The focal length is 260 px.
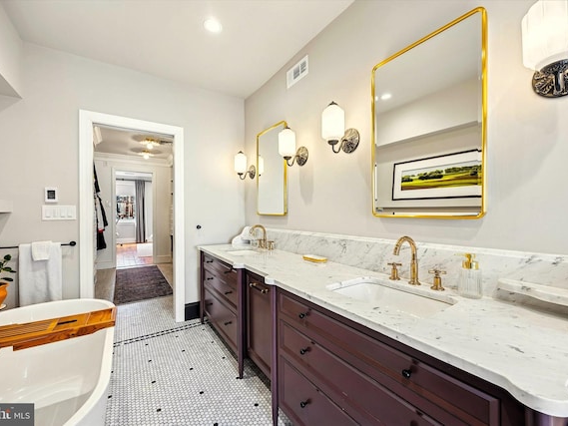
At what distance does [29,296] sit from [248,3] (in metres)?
2.91

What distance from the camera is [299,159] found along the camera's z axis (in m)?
2.36

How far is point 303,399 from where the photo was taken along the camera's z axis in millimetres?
1273

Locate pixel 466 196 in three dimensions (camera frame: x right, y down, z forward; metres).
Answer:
(0.87, -0.08, 1.23)

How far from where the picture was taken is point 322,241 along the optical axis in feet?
6.67

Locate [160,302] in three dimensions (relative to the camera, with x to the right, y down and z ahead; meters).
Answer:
(-1.68, 1.22, 3.49)

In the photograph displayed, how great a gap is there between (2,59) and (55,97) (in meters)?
0.55

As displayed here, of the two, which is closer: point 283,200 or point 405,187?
point 405,187

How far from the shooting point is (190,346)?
7.81 ft

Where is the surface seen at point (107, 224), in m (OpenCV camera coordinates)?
(-3.79, 0.26, 5.52)

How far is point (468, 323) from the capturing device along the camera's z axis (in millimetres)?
865

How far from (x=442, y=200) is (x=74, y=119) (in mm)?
3091

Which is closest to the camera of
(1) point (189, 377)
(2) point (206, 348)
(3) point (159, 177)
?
(1) point (189, 377)

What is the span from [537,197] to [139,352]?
2.92 metres

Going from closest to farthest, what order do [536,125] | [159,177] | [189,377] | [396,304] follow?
[536,125], [396,304], [189,377], [159,177]

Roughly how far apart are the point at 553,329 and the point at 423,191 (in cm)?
78

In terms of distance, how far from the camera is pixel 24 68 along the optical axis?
222 cm

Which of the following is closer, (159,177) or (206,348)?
(206,348)

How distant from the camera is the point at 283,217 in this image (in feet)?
8.57

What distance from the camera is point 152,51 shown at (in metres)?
2.38

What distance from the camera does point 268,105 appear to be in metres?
2.89

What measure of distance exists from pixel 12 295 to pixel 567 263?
3592mm

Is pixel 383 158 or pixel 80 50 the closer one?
pixel 383 158
